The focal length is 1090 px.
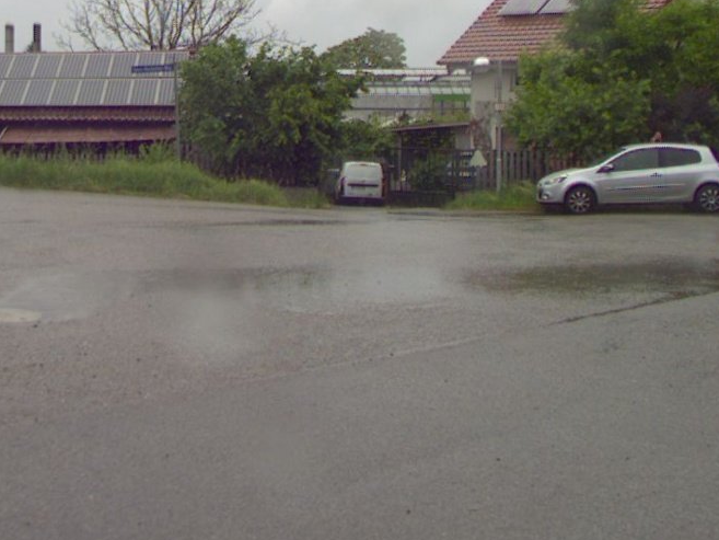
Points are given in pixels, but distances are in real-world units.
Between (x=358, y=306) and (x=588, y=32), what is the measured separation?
23187mm

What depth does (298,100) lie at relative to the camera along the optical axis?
27.9 meters

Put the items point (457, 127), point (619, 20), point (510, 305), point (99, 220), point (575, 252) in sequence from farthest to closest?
point (457, 127) → point (619, 20) → point (99, 220) → point (575, 252) → point (510, 305)

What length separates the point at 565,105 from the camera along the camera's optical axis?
2781cm

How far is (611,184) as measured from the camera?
85.4 ft

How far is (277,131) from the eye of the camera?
2876 cm

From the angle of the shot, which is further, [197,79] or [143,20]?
[143,20]

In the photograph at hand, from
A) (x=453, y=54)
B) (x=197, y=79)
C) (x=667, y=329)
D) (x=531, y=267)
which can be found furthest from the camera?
(x=453, y=54)

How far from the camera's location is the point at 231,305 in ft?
29.2

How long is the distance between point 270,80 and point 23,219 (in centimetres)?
1523

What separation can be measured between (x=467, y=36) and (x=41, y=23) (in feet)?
61.9

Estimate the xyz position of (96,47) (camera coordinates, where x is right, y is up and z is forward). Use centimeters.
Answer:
(-954, 786, 3913)

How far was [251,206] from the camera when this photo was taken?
18.9 meters

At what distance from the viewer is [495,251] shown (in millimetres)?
13672

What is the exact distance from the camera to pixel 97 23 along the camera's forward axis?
123 feet

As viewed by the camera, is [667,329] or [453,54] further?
[453,54]

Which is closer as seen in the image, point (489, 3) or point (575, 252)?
point (575, 252)

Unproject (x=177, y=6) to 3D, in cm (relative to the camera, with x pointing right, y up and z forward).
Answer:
(-606, 866, 3667)

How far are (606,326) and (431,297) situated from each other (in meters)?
1.56

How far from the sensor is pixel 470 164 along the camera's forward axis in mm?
32890

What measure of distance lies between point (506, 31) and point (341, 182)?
9.21 metres

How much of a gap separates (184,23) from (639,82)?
55.4 ft

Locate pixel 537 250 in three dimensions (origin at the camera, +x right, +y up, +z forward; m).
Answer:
(2.01, 0.25, 13.92)
